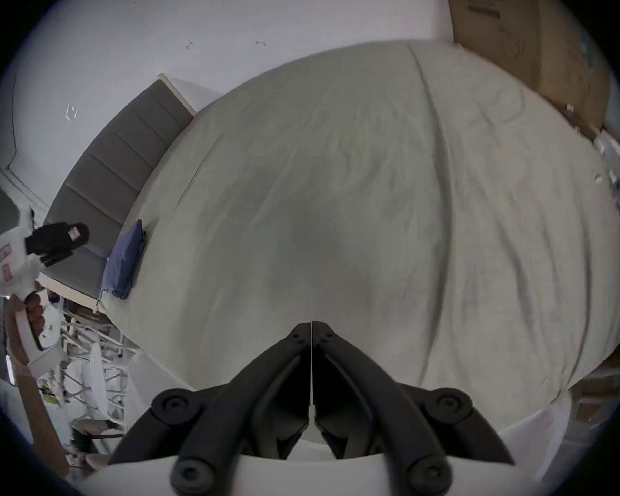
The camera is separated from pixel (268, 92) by 476 mm.
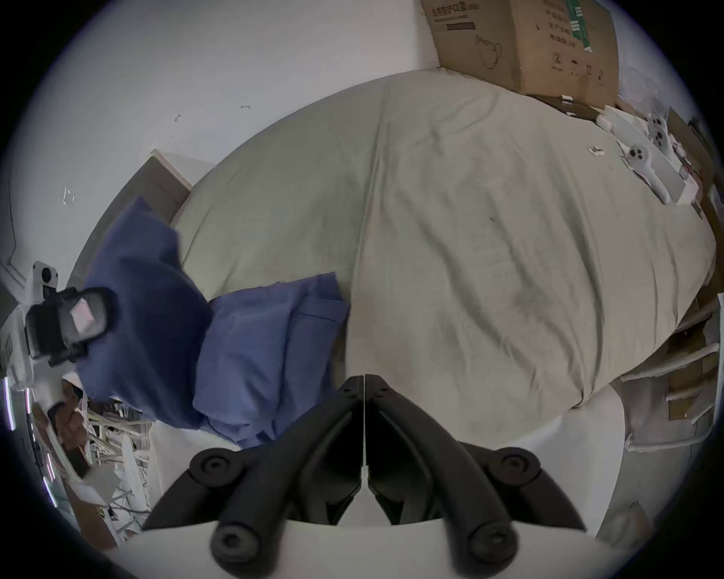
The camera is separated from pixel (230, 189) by 481 mm.
